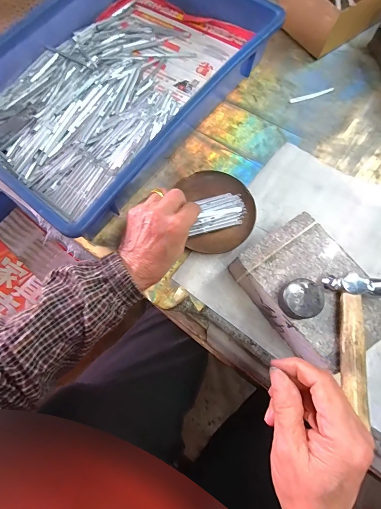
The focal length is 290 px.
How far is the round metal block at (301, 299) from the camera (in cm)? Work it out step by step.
Endpoints: (277, 299), (324, 299)
Actual size ~ 4.6 cm
Apparent size = 324 - 277 = 47 px
Distance = focal length * actual size / apparent size = 290 * 4.6 / 47 = 28.4 cm
